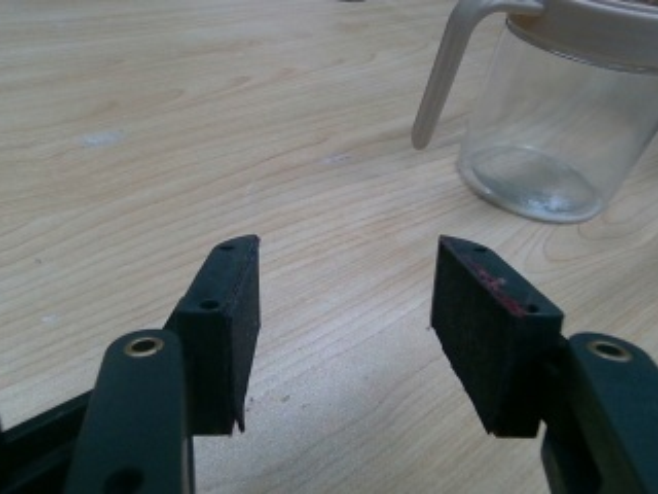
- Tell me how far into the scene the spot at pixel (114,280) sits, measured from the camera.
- 0.164 m
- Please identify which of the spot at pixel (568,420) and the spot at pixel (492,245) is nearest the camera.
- The spot at pixel (568,420)
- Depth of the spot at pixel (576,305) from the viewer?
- 0.184 m
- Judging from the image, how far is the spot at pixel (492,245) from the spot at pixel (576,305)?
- 0.041 m
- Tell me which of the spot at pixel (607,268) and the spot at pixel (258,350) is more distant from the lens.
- The spot at pixel (607,268)
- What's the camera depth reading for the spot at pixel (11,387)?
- 0.129 m
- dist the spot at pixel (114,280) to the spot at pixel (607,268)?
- 0.208 m
